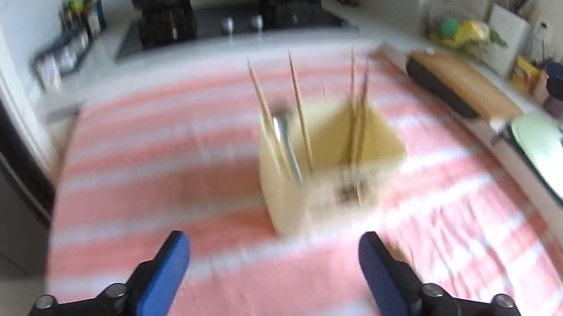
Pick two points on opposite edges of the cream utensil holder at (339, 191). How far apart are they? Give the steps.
True span ~ 15.9 cm
Edges: (316, 103), (347, 221)
Span in pixels = sqrt((347 - 316)**2 + (221 - 103)**2) = 122 px
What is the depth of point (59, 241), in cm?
30.8
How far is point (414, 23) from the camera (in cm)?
80.0
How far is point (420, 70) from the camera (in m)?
0.611
